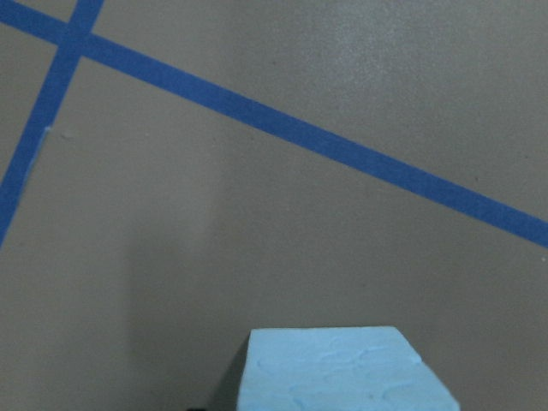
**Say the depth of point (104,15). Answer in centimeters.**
15.5 centimeters

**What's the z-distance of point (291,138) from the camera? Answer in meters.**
0.155 meters

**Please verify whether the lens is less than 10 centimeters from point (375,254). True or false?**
False

